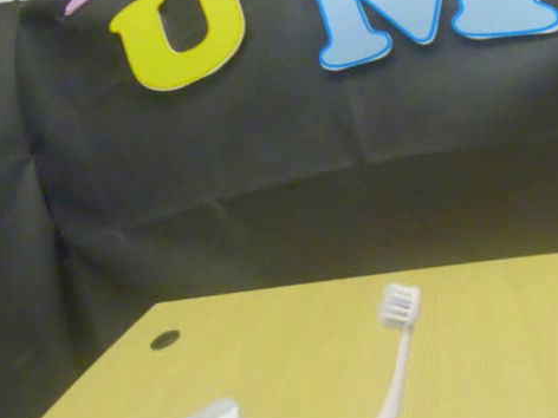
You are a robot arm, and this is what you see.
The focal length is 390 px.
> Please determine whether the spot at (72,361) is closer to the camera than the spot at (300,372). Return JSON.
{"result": false}
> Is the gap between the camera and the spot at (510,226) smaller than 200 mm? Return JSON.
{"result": false}
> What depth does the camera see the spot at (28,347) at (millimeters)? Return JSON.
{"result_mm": 760}
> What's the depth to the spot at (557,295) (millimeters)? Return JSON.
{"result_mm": 348}
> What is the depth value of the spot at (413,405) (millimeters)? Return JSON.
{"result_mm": 256}
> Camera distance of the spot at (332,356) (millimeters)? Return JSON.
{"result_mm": 376}
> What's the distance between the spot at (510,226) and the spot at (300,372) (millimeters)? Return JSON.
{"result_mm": 369}
